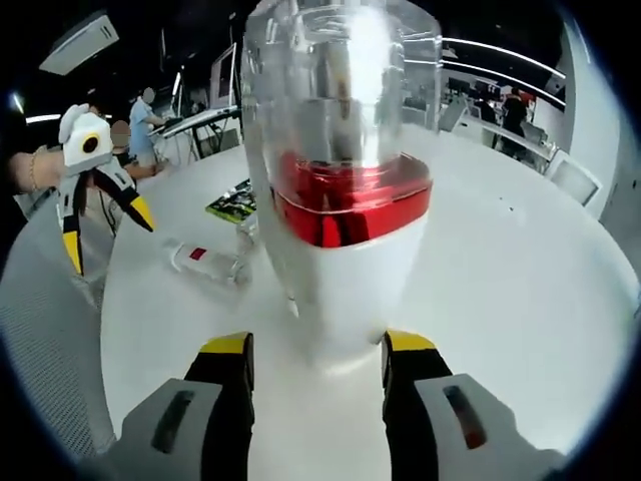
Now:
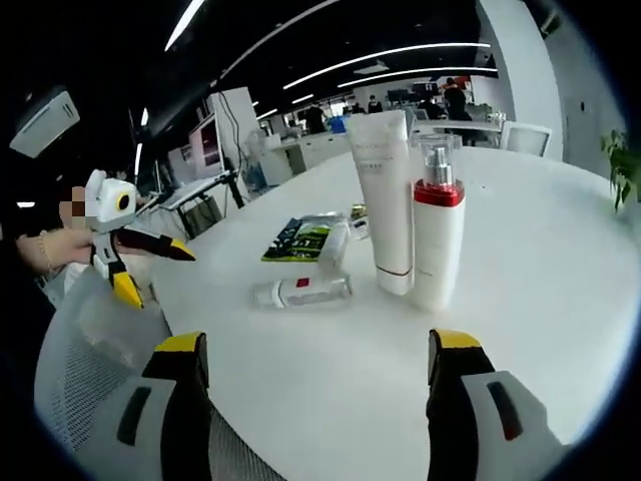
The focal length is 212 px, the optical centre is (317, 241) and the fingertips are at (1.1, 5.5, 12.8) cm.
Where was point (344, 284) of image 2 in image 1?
[234, 272]
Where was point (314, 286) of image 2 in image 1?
[203, 263]
